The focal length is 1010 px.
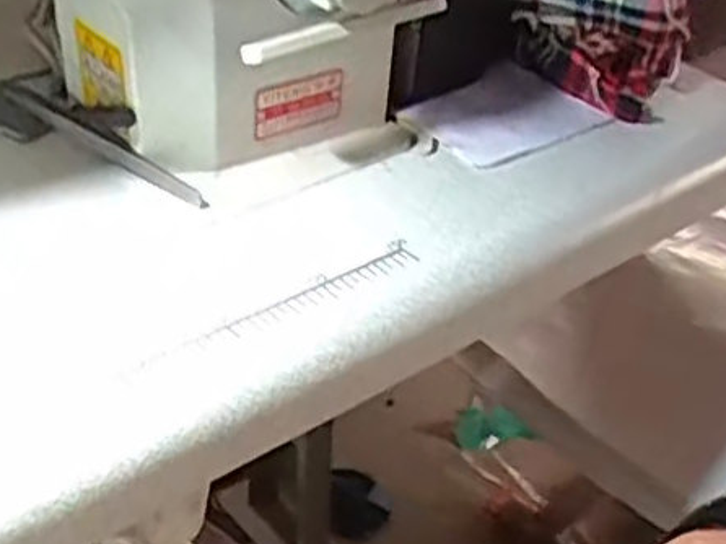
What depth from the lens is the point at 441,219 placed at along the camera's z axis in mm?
494

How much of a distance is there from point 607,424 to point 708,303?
0.381ft

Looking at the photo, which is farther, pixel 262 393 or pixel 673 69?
pixel 673 69

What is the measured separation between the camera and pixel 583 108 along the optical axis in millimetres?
563

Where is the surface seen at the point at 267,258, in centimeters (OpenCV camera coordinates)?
(-4.5, -0.6, 48.9)

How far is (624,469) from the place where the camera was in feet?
2.191

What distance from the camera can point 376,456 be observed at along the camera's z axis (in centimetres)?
125.0

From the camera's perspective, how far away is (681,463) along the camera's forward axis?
656 mm

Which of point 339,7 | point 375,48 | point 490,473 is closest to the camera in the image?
point 339,7

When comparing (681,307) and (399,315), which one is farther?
(681,307)

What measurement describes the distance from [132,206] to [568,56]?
0.258 metres

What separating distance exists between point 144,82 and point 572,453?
38.7 cm

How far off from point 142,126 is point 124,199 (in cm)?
3.7

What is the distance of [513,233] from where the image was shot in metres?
0.491

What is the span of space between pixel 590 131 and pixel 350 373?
0.214m

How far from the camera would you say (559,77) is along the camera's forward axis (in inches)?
22.97

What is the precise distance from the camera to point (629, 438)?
2.178ft

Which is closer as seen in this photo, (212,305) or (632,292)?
(212,305)

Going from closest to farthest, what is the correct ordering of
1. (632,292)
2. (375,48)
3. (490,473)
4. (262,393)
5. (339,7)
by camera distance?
(262,393), (339,7), (375,48), (632,292), (490,473)

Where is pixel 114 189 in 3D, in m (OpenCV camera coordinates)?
(-0.116, -0.037, 0.487)

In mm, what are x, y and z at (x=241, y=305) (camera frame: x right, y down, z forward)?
(-56, 16, 476)

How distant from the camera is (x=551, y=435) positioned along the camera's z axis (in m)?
0.699

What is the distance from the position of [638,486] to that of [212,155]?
14.35 inches
